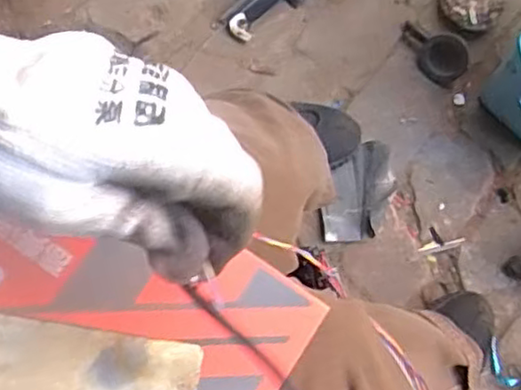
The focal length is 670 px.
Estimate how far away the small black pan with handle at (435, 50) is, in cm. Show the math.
Edge pixels: (402, 36), (469, 55)
Physical size ≈ 9.7 cm
Apparent size = sqrt((469 - 402)^2 + (55 - 36)^2) = 70 px
Distance from the camera = focal length * physical size / apparent size = 670 * 9.7 / 70 = 92.8 cm
